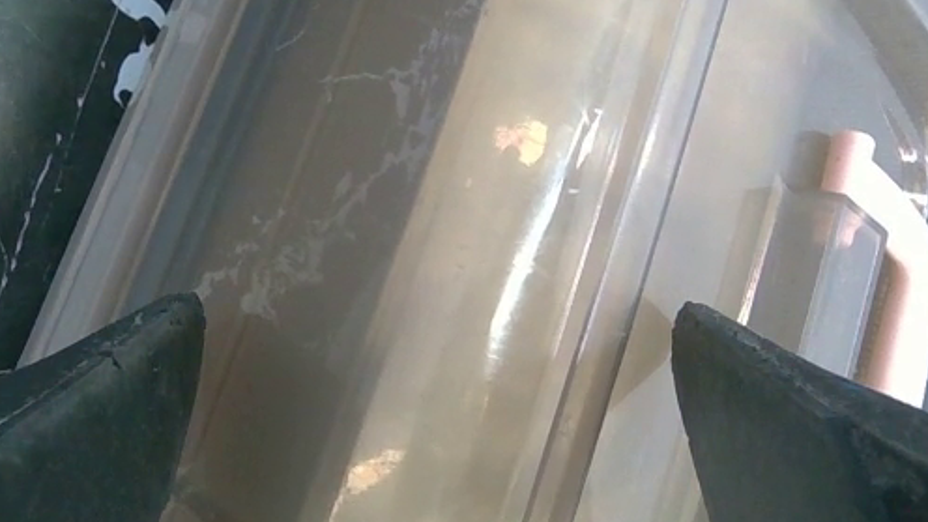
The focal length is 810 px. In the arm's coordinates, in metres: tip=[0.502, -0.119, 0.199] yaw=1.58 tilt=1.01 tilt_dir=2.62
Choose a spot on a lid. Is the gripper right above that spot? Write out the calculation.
Lid: at (436, 328)
Where the gripper would land: (434, 317)
Gap right in the image ≈ -0.013 m
Gap up in the image ≈ 0.002 m
Image right, in the arm's axes = (cos(yaw), sin(yaw)) = (cos(1.58), sin(1.58)) = (-0.009, 1.000)
Image up, in the arm's axes = (-sin(yaw), cos(yaw)) = (-1.000, -0.009)
Move = gap right × image right + gap up × image up = -0.013 × (-0.009, 1.000) + 0.002 × (-1.000, -0.009) = (-0.002, -0.013) m
Goal = tip + move = (0.502, -0.119) + (-0.002, -0.013) = (0.500, -0.132) m
Length of the move = √((-0.002)² + (-0.013)²) = 0.013 m
Lined up (within 0.02 m)? 0.013 < 0.02, so yes
